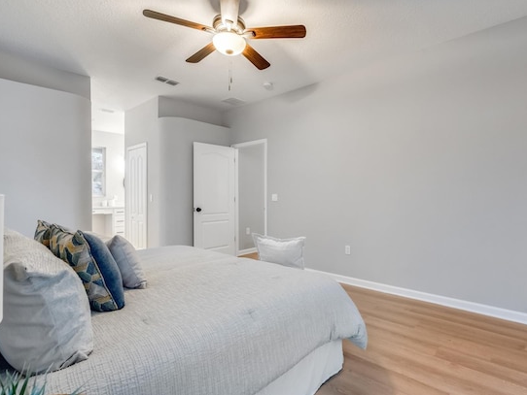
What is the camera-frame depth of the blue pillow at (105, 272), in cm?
142.2
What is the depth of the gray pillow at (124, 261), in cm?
169.4
